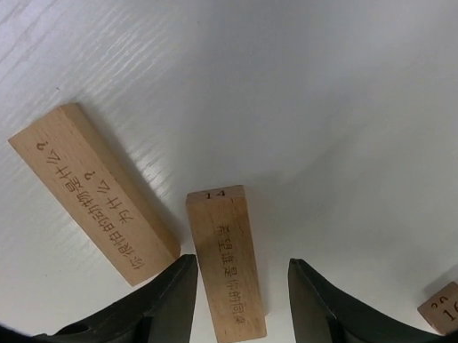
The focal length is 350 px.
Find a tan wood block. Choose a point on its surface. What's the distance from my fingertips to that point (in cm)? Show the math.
Where the fingertips would meet: at (239, 268), depth ~ 14.9 cm
Tan wood block: at (441, 297), depth ~ 17.8 cm
Forward = object depth - fingertip depth = 17.8 - 14.9 = 2.9 cm
Right of the fingertips ~ 10.3 cm
Down from the fingertips ~ 1.9 cm
Straight-line distance = sqrt(forward**2 + right**2 + down**2) = sqrt(2.9**2 + 10.3**2 + 1.9**2) = 10.9 cm
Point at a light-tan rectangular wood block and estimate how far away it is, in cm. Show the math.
Pixel: (62, 147)
Opposite edges: (71, 215), (127, 174)
Size in the image = sqrt((127 - 71)**2 + (215 - 174)**2) = 69 px
True size ~ 2.7 cm
Depth = focal length * true size / size in the image = 350 * 2.7 / 69 = 13.7 cm
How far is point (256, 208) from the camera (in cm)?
15.5
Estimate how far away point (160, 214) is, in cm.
15.2
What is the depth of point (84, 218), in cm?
13.6
